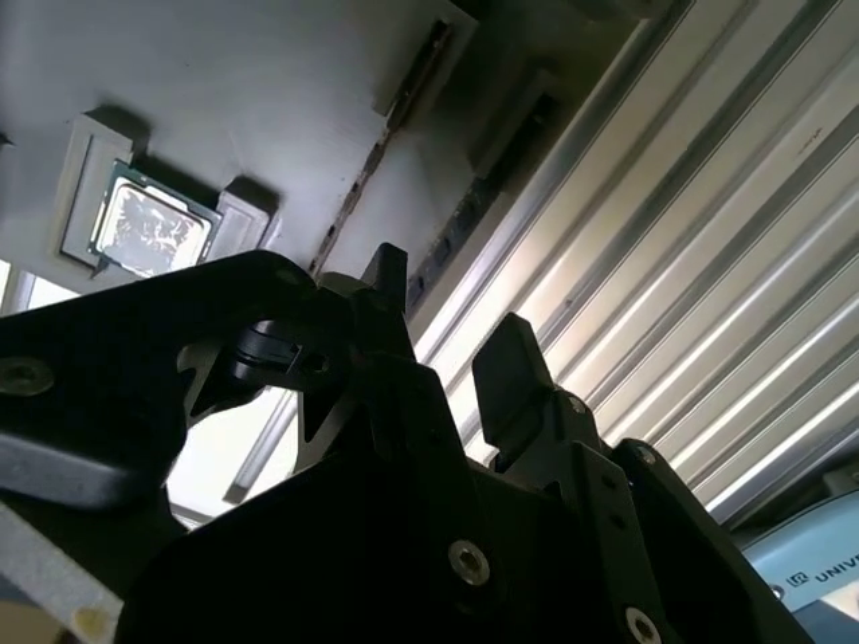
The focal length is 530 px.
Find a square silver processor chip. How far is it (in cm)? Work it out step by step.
Pixel: (150, 234)
Edges: (104, 210), (198, 257)
Size in pixels = sqrt((198 - 104)**2 + (257 - 210)**2) = 105 px
True size ~ 3.4 cm
Distance = focal length * true size / size in pixels = 530 * 3.4 / 105 = 17.2 cm
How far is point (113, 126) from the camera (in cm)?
16.9
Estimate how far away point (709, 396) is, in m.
0.243
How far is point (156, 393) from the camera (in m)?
0.071
